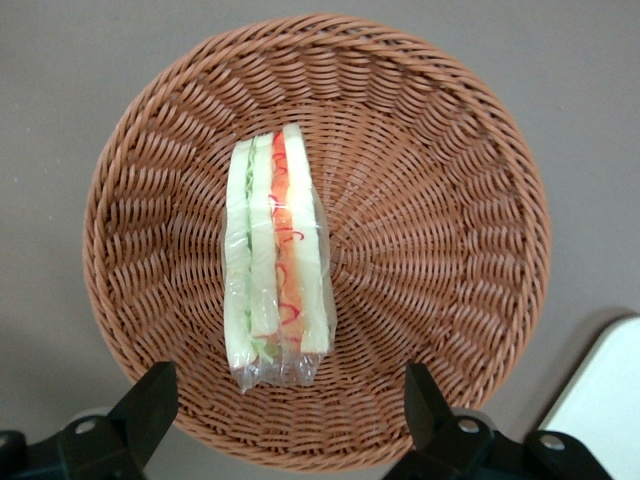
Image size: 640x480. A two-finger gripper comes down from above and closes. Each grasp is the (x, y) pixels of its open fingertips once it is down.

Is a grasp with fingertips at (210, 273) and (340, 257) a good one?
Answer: Yes

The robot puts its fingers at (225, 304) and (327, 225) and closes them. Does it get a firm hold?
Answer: No

